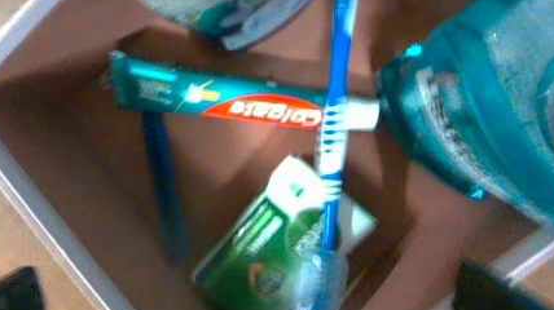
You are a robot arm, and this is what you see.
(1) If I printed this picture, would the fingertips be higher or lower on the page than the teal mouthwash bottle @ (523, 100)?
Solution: lower
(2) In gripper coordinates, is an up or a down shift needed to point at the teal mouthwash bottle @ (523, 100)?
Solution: up
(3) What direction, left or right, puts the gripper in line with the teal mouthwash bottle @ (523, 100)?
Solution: right
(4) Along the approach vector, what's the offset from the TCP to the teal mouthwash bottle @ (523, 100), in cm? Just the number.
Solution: 2
